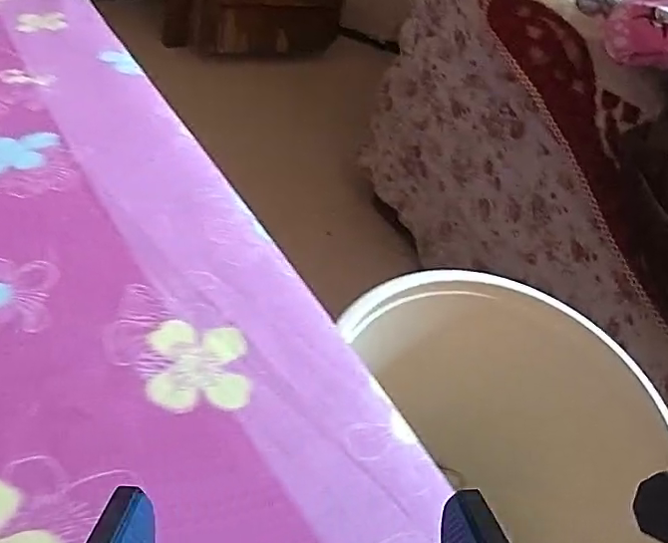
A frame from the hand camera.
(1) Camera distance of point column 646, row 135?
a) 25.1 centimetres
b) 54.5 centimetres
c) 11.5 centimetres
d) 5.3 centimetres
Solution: b)
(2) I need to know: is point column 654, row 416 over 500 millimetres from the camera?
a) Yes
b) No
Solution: b)
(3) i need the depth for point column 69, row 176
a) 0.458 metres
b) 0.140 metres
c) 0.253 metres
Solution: c)
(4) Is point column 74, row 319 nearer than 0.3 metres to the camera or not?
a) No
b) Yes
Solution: b)
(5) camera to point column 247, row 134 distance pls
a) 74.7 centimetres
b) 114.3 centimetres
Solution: b)
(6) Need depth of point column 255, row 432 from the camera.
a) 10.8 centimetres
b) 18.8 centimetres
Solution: b)
